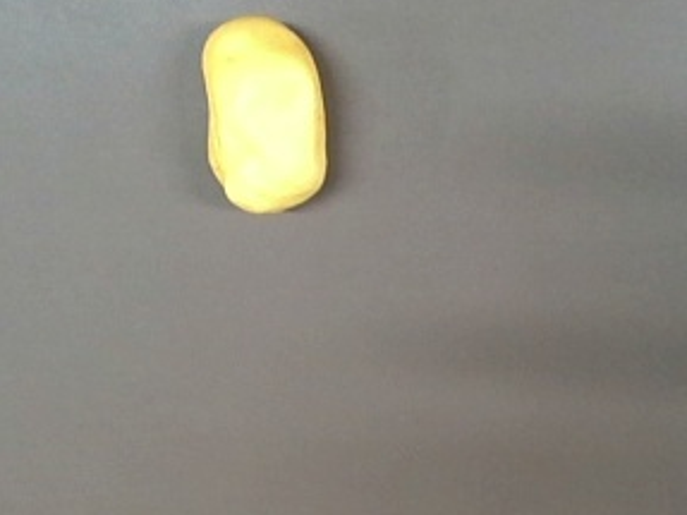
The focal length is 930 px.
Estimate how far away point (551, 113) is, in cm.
47.2
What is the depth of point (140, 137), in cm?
47.7
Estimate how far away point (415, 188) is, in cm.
48.5
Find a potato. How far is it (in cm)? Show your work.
Location: (264, 116)
Endpoints: (259, 15), (271, 211)
Size in the image = √((271 - 259)² + (211 - 15)²) = 196 px
Real size ≈ 9.0 cm
Depth = focal length · real size / size in the image = 930 · 9.0 / 196 = 42.7 cm
